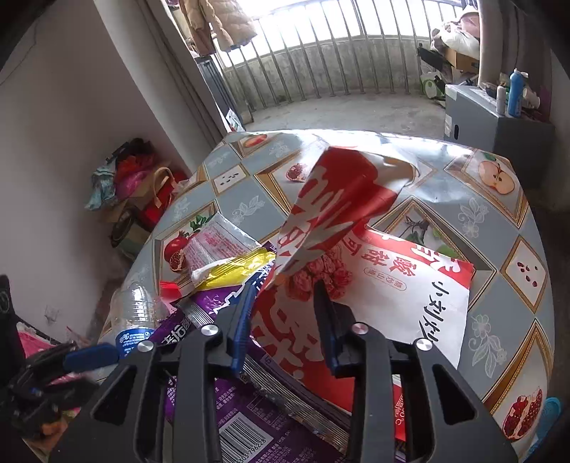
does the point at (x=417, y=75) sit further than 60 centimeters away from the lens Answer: yes
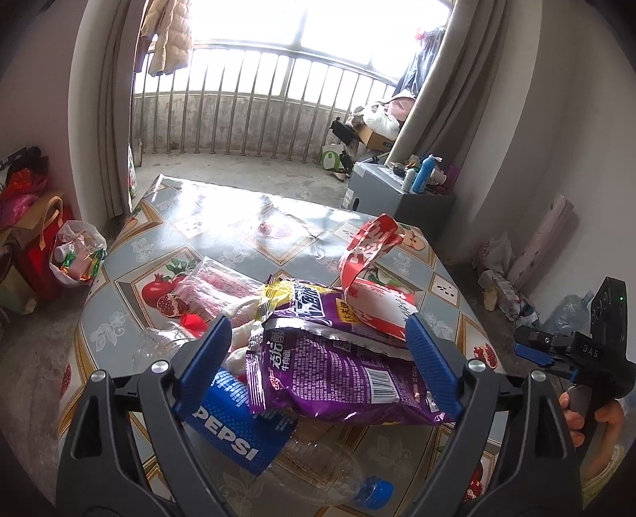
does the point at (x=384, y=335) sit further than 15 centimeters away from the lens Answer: yes
